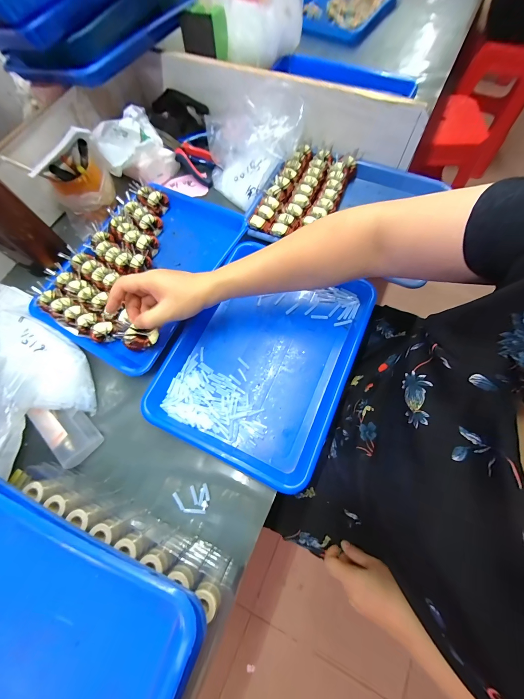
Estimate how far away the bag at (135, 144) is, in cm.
50.4
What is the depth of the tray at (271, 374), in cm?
38.6
